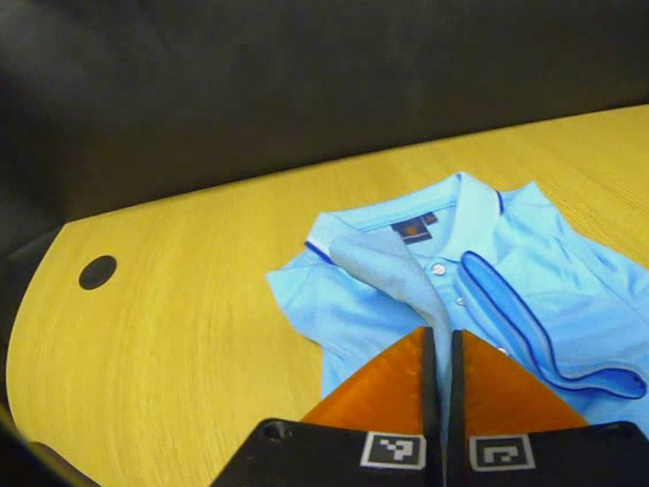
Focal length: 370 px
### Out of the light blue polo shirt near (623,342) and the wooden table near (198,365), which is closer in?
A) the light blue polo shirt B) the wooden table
A)

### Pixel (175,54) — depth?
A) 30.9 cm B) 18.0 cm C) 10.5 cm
A)

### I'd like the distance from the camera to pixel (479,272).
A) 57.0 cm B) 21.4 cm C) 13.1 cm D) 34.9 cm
B)

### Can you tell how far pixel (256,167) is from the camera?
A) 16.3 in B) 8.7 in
A)

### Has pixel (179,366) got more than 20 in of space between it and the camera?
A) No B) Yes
A)

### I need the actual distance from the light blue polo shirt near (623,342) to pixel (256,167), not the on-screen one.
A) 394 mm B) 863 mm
A)

